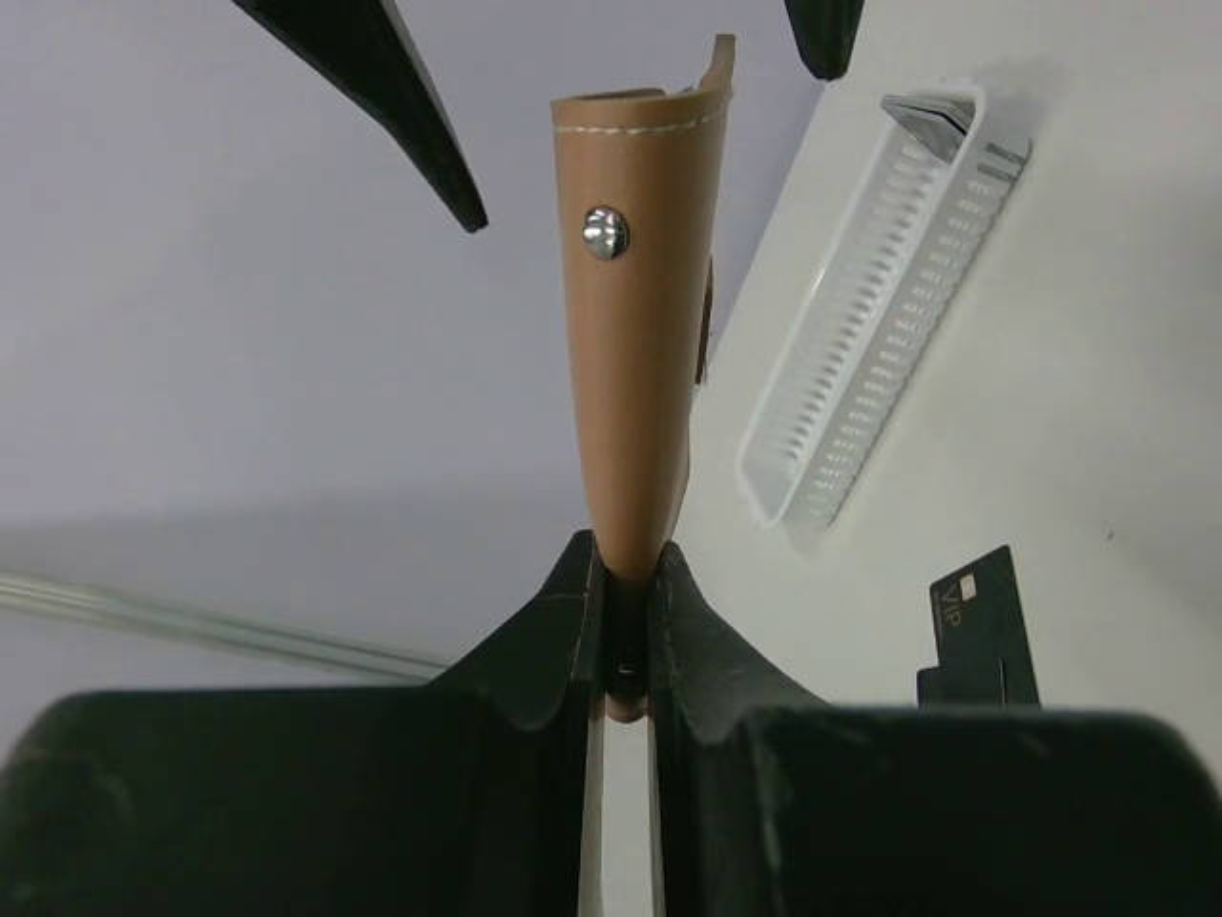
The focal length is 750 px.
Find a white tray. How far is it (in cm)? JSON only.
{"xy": [825, 434], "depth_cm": 43.1}
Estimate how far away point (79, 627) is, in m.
0.854
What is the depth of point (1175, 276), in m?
0.280
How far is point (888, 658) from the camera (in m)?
0.385
